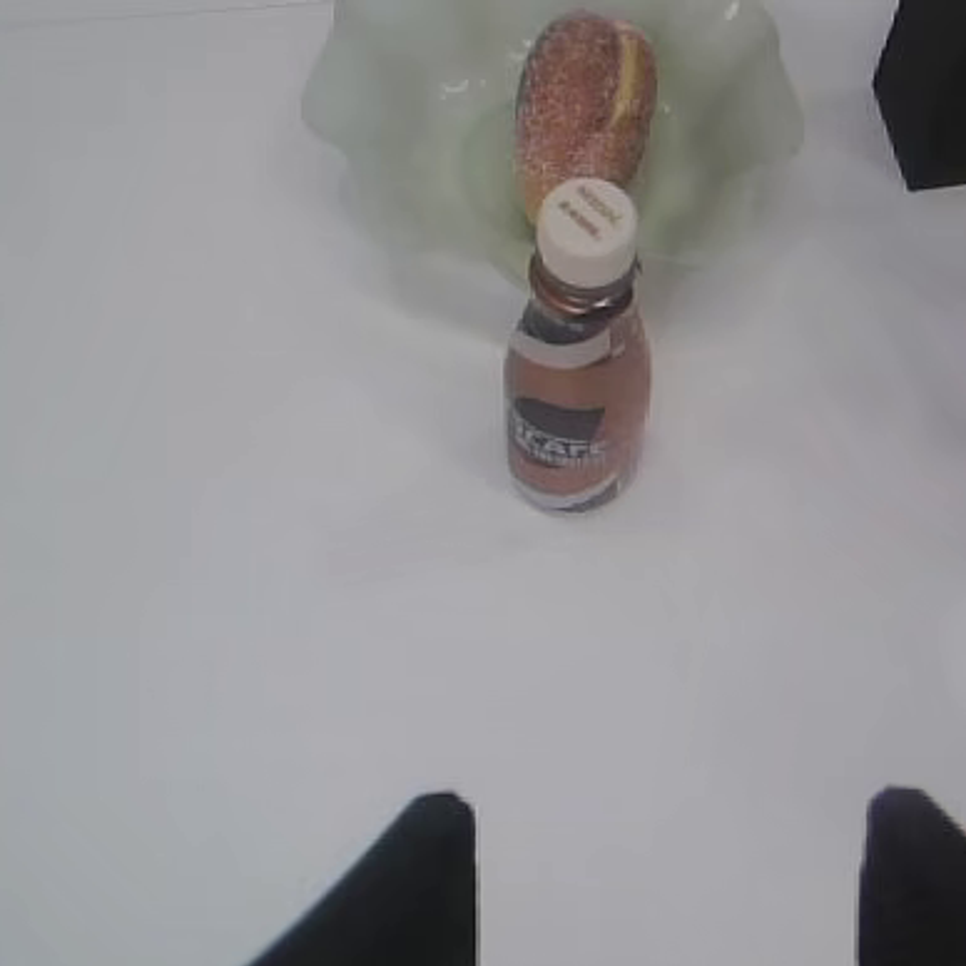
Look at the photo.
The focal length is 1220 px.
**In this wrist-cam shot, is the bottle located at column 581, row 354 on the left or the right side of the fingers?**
Left for the bottle located at column 581, row 354.

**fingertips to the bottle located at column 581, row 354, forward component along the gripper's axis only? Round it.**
It's 13 in.

